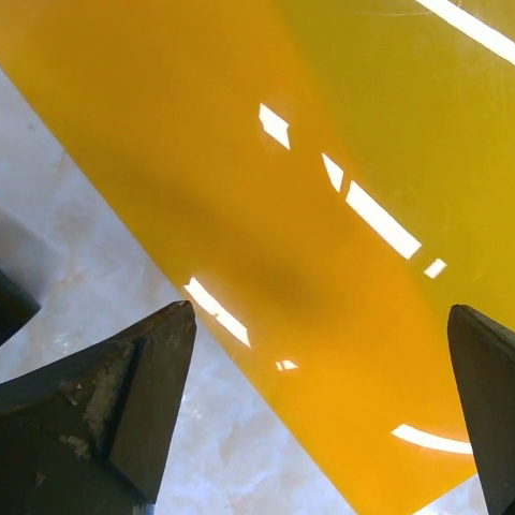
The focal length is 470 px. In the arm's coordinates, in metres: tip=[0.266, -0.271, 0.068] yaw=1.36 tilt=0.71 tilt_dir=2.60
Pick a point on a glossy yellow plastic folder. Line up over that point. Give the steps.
Glossy yellow plastic folder: at (368, 161)
Spot straight below the gripper: (284, 277)
Offset right in the image ≈ 0.035 m
Offset up in the image ≈ 0.050 m
Image right, in the arm's axes = (cos(yaw), sin(yaw)) = (cos(1.36), sin(1.36)) = (0.209, 0.978)
Image up, in the arm's axes = (-sin(yaw), cos(yaw)) = (-0.978, 0.209)
Move = offset right · image right + offset up · image up = 0.035 · (0.209, 0.978) + 0.050 · (-0.978, 0.209) = (-0.042, 0.045) m
Target = tip + move = (0.266, -0.271) + (-0.042, 0.045) = (0.224, -0.226) m
Distance to move = √((-0.042)² + 0.045²) = 0.062 m
Already lined up (within 0.02 m)? 0.062 ≥ 0.02, so no
